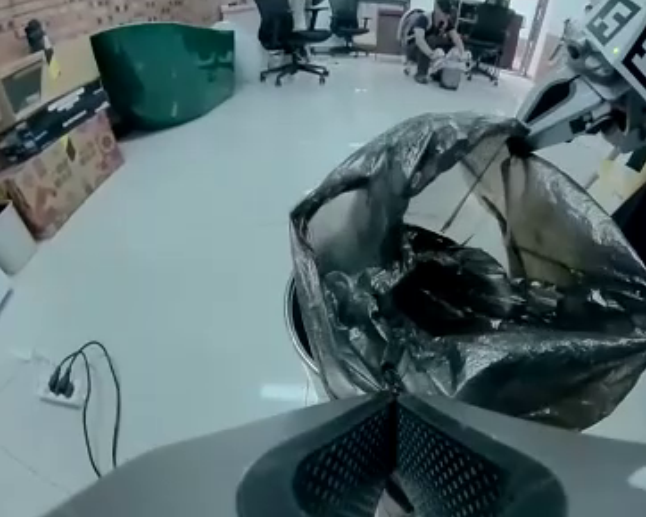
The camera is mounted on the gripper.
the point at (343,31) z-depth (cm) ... 346.3
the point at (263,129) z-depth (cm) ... 147.8
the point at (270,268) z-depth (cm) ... 74.6
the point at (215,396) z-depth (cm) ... 51.6
